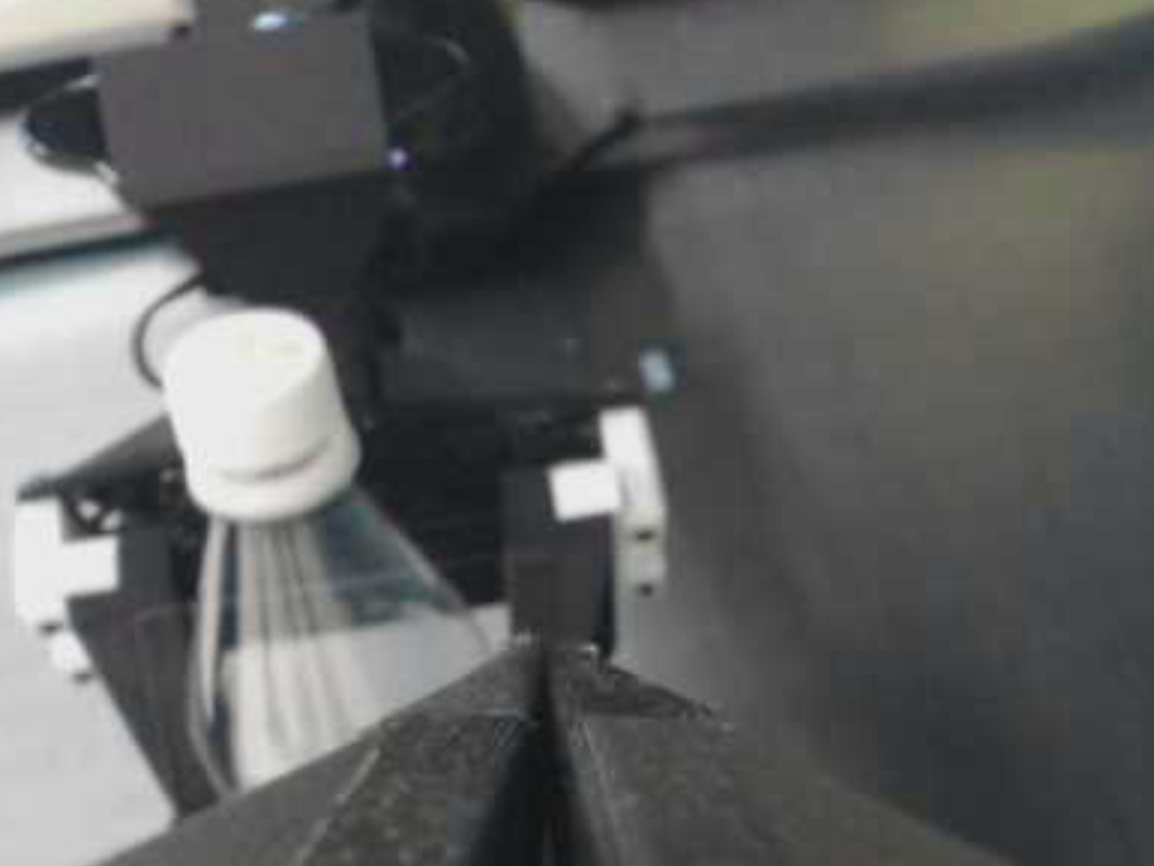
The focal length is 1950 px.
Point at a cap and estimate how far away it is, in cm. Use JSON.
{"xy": [265, 415], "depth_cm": 35.5}
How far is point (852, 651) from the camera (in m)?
0.56
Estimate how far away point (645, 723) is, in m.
0.13
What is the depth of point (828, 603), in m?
0.58
